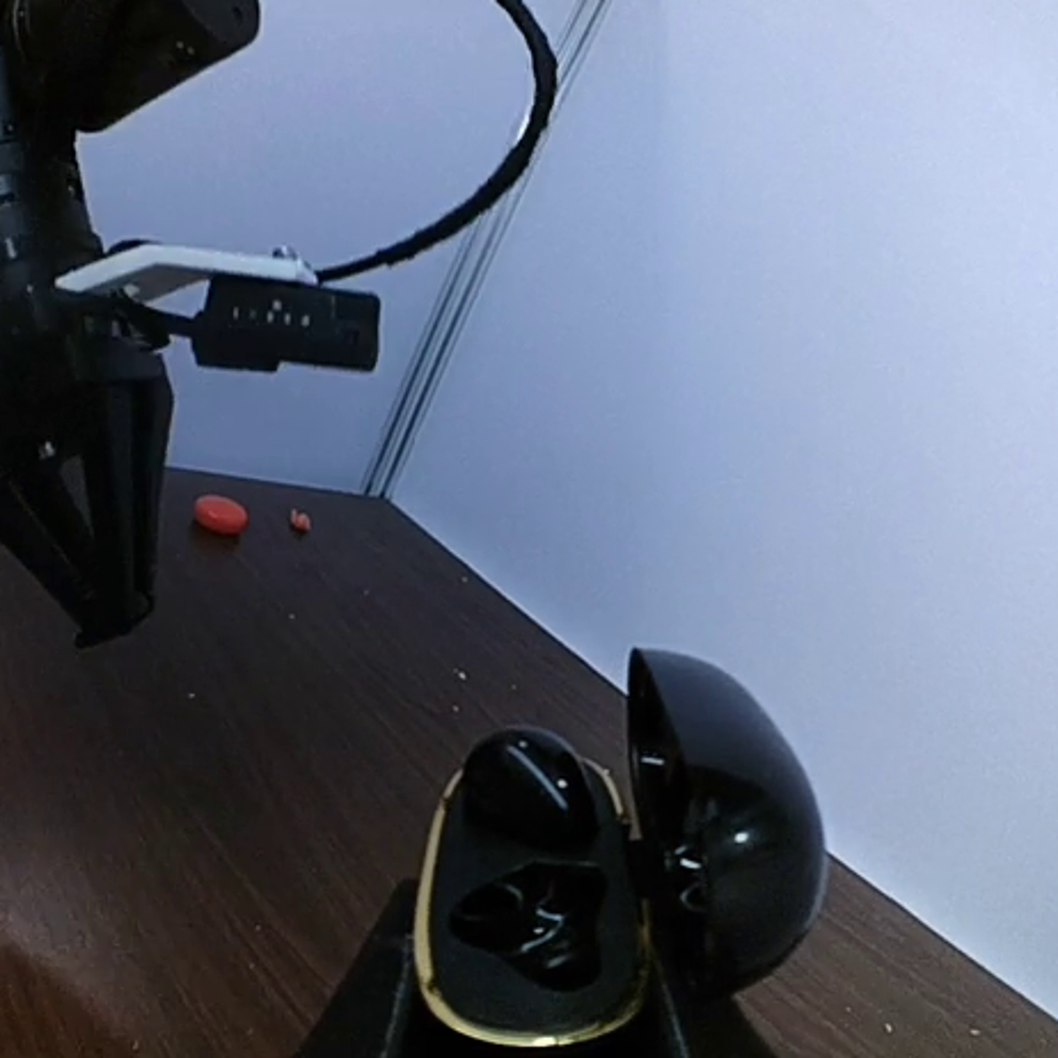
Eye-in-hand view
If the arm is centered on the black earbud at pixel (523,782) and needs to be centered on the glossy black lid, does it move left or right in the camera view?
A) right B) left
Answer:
A) right
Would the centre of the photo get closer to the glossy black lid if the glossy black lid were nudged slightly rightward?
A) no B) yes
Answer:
A) no
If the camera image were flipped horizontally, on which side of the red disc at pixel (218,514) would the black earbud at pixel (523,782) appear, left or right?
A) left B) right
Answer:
A) left
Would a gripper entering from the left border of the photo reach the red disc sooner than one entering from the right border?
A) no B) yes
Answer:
B) yes
